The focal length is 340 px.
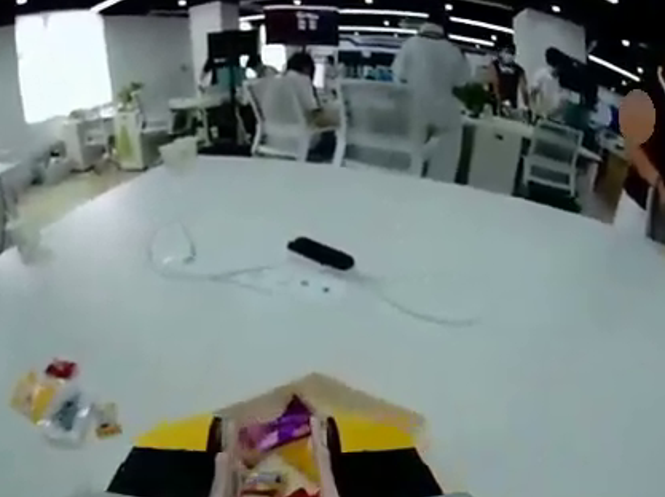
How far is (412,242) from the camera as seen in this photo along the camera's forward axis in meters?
0.602

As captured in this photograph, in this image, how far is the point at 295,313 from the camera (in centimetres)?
42.6

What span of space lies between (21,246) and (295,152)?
1735mm

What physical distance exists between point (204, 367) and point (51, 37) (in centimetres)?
563.7

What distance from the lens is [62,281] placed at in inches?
17.25

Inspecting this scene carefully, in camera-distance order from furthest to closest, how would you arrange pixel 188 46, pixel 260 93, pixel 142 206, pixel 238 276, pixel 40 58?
pixel 188 46, pixel 40 58, pixel 260 93, pixel 142 206, pixel 238 276

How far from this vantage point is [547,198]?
2322 millimetres

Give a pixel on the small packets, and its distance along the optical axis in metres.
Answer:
(58,400), 0.239 metres

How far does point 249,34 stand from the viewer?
3.297 m

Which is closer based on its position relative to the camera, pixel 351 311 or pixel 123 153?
pixel 351 311

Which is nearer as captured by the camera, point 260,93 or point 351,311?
point 351,311

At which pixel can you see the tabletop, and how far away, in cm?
(509, 344), 38.6 cm

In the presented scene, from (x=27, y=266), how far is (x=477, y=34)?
273.37 inches

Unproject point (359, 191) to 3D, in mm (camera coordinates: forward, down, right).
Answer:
(815, -137, 68)

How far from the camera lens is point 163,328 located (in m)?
0.376

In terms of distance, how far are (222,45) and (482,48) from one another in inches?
181.91

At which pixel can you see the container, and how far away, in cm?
(373,400), 28.1 cm

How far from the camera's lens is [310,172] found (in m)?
0.931

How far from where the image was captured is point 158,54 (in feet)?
15.813

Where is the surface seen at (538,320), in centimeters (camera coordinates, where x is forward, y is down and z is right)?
(42.8, 10.1, 31.0)
